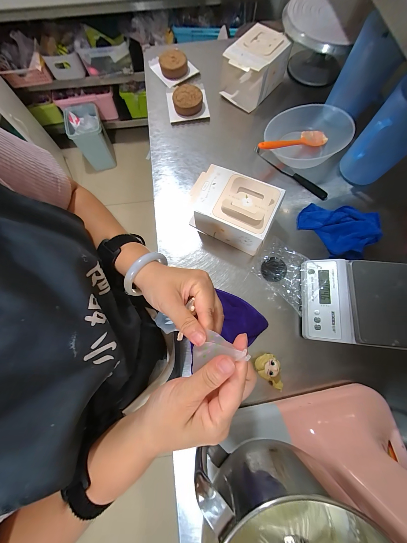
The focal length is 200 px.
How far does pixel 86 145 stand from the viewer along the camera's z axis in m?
1.46

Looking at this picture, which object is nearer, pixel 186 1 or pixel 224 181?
pixel 224 181

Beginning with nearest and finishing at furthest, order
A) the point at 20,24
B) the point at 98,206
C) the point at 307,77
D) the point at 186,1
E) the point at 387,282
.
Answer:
the point at 98,206
the point at 387,282
the point at 307,77
the point at 186,1
the point at 20,24

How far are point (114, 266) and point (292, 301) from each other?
39.7 centimetres

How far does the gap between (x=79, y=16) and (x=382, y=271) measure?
2038 millimetres

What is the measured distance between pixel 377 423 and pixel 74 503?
50.0cm

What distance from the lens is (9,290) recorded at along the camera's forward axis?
15.1 centimetres

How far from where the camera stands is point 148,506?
4.446 feet

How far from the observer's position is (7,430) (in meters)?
0.14

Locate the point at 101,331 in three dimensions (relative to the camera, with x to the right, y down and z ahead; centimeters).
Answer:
(-10.8, 6.4, 21.1)

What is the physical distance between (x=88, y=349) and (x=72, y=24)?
2.04m

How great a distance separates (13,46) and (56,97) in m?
0.28

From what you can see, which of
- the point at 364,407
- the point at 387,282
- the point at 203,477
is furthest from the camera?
the point at 387,282

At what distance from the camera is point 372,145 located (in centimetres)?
49.6

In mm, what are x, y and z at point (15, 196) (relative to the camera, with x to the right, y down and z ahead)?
(-171, -68, 182)

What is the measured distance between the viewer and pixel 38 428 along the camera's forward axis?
15.3cm

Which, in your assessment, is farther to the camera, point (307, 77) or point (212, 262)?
point (307, 77)

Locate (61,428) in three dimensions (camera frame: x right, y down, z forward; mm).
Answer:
(-115, 127, 161)

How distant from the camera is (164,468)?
58.63 inches

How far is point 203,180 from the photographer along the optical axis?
0.48 m

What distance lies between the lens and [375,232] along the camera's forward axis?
493mm

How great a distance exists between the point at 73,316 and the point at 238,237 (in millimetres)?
373

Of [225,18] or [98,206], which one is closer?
[98,206]
